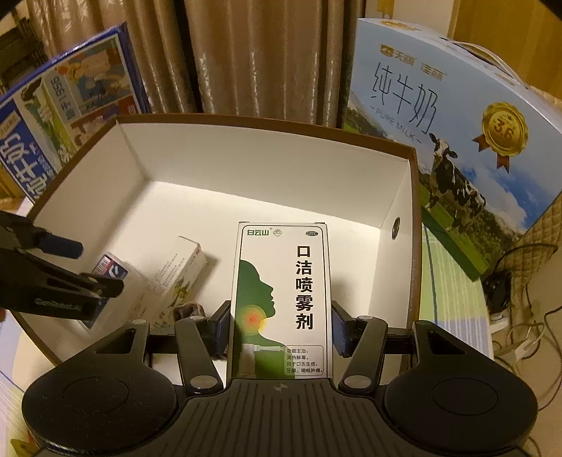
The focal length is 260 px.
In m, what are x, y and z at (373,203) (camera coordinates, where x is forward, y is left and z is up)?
(0.260, -0.096, 0.042)

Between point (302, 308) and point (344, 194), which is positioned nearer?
point (302, 308)

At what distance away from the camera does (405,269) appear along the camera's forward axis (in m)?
0.162

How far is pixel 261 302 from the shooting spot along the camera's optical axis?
0.126 meters

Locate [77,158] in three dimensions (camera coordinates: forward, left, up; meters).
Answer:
(0.223, 0.232, 0.098)

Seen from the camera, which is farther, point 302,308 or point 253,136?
point 253,136

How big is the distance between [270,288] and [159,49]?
4.461 ft

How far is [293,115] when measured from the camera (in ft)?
4.107

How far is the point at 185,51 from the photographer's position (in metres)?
0.975

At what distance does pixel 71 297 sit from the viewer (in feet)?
0.406

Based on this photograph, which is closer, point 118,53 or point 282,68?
point 118,53

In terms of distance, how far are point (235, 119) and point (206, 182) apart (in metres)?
0.111

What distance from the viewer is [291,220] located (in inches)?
11.86

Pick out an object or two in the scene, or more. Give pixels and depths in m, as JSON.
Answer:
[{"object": "floss case", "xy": [111, 269], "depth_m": 0.236}, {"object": "green spray carton", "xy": [281, 299], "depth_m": 0.127}, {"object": "milk case", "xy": [457, 141], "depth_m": 0.198}]

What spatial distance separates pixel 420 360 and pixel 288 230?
99 millimetres

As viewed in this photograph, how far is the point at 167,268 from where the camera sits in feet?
0.746

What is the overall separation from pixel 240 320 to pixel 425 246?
250 millimetres

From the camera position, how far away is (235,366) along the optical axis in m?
0.112
